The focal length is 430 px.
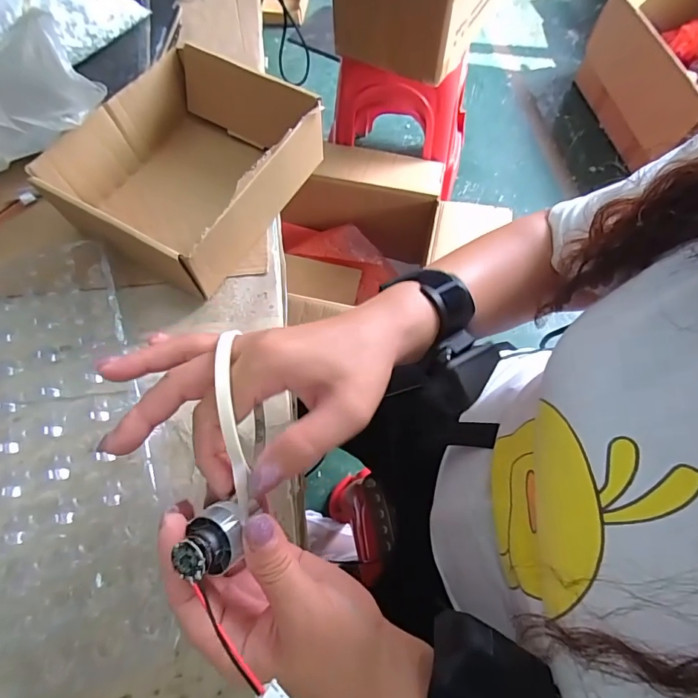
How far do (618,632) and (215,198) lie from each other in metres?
0.44

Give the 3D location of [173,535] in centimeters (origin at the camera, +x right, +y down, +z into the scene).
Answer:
(-8.2, 8.6, 19.8)

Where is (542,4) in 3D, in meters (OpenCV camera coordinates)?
(0.762, -1.372, 1.720)

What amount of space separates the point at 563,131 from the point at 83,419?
164.9cm

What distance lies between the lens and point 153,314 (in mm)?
387

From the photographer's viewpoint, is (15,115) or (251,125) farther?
(251,125)

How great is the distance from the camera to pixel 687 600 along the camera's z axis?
17.0 cm

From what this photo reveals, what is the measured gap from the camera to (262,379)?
0.21 metres

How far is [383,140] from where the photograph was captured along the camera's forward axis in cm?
145.2

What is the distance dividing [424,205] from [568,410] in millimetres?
866

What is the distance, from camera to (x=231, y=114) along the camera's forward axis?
1.426ft

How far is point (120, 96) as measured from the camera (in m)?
0.40

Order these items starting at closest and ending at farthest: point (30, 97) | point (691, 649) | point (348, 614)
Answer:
point (691, 649), point (348, 614), point (30, 97)

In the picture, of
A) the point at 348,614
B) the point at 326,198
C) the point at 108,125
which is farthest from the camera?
the point at 326,198

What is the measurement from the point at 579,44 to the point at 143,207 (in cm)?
189.3

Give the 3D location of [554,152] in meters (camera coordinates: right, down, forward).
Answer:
(0.686, -0.661, 1.464)

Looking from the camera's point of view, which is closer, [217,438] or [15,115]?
[217,438]

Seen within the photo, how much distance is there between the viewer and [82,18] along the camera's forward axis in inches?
16.50

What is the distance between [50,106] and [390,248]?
2.964ft

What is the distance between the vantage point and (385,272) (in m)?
1.13

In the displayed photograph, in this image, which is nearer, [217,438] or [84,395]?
[217,438]

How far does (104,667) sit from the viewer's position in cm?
28.2

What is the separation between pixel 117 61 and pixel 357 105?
0.67 meters
